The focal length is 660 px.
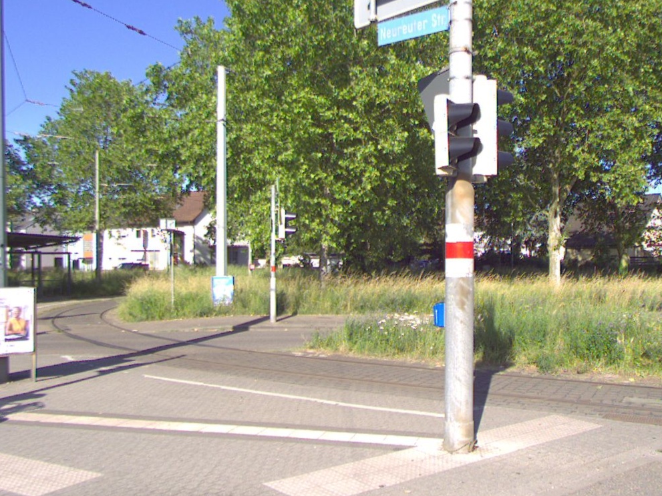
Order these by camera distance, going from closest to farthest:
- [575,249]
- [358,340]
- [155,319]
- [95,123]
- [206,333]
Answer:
[358,340] < [206,333] < [155,319] < [95,123] < [575,249]

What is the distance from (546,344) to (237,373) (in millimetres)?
4718

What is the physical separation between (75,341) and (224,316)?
17.4ft

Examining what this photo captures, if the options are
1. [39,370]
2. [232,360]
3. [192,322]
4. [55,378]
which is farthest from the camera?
[192,322]

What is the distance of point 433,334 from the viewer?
1162 cm

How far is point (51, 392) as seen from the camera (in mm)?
8218

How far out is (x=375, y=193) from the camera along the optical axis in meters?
24.1

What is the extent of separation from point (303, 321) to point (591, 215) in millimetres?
37695

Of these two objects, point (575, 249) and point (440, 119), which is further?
point (575, 249)

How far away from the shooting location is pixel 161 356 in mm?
11478

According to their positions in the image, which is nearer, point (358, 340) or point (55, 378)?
point (55, 378)

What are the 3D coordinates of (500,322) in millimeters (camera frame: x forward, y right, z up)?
(10650, 2764, -1167)

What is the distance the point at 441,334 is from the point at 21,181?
43274mm

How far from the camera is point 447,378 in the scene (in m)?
9.01

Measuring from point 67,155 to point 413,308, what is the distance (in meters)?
37.0

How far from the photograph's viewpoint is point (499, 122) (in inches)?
228

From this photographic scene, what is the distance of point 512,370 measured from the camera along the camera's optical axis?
9612 mm

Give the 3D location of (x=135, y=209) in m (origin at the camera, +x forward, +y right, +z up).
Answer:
(54.92, -15.87, 3.01)

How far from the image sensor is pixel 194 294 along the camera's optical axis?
2134cm

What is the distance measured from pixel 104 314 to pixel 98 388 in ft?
46.2

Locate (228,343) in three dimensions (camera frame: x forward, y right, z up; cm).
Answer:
(1363, -208, -188)

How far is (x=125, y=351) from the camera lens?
1237 cm
